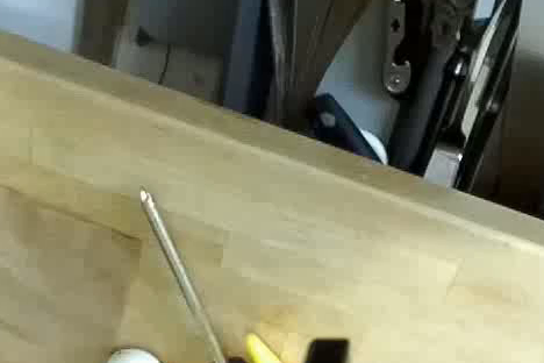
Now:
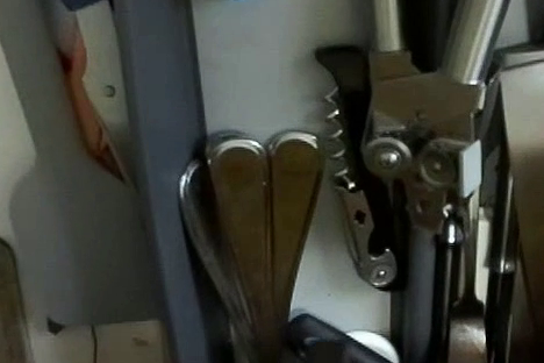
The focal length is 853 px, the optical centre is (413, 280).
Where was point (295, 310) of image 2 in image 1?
[323, 88]
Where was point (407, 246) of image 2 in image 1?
[424, 65]
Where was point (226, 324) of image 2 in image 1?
[268, 77]
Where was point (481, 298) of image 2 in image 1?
[465, 131]
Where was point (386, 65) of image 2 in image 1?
out of view
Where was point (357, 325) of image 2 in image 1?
[365, 124]
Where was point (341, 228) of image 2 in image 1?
[378, 34]
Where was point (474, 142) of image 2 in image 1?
out of view
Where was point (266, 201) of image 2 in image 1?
out of view
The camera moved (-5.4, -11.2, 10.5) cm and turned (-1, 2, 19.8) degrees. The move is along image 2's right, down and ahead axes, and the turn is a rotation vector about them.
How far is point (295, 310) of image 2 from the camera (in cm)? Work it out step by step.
Same point in image 1: (323, 88)
Lens distortion: small
With the camera's turn undone = (323, 88) rotated by (1, -2, -19.8) degrees = (230, 119)
Shift in y = 119 - 310 = -191 px
Pixels from centre = 119 - 280 = -161 px
Depth = (focal length · move down - pixels from centre · move ahead) / shift = (853 · (-11.2) - (-161) · 10.5) / (-191) = (-9553.6 - (-1690.5)) / (-191) = -7863.1 / (-191) = 41.2 cm
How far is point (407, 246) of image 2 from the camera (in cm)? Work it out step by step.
Same point in image 1: (424, 65)
Lens distortion: small
With the camera's turn undone = (424, 65) rotated by (1, -2, -19.8) degrees = (318, 63)
Shift in y = 63 - 246 = -183 px
Pixels from centre = 63 - 280 = -217 px
Depth = (focal length · move down - pixels from centre · move ahead) / shift = (853 · (-11.2) - (-217) · 10.5) / (-183) = (-9553.6 - (-2278.5)) / (-183) = -7275.1 / (-183) = 39.8 cm
